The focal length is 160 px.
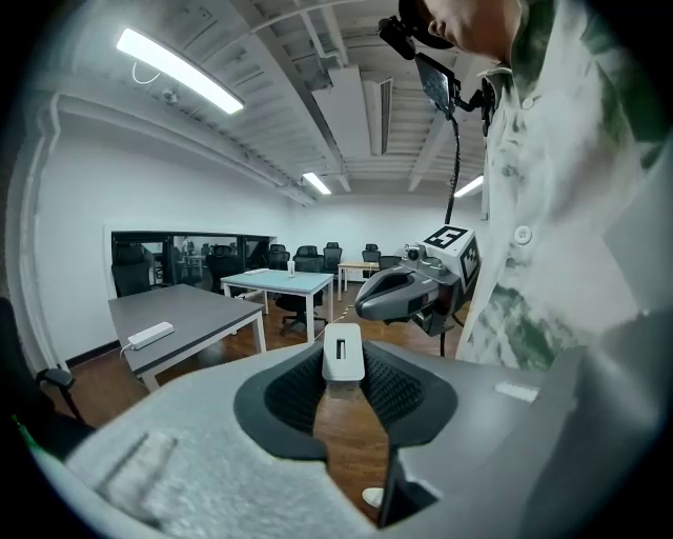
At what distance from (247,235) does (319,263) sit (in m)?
1.965

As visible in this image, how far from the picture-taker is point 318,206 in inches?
166.47

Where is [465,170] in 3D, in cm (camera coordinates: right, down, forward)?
(269.7, -205.8, 250.6)

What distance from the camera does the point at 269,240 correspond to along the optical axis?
3.969 meters

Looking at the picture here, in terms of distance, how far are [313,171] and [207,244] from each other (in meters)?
2.640

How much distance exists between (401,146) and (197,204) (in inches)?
134.05

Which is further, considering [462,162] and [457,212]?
[457,212]

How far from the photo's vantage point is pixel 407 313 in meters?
0.180

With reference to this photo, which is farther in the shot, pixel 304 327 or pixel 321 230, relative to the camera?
pixel 321 230

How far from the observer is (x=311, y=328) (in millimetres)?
1424

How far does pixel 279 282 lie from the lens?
1556mm

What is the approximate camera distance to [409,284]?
192mm

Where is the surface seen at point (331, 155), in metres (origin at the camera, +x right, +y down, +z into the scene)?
(-0.095, -1.770, 2.207)

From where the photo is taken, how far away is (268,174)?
2414 mm

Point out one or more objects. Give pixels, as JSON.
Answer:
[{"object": "small white charger", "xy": [342, 353]}]

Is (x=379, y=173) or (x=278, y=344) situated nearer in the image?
(x=278, y=344)

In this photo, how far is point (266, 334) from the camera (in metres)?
1.802

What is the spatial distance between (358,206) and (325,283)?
115.98 inches
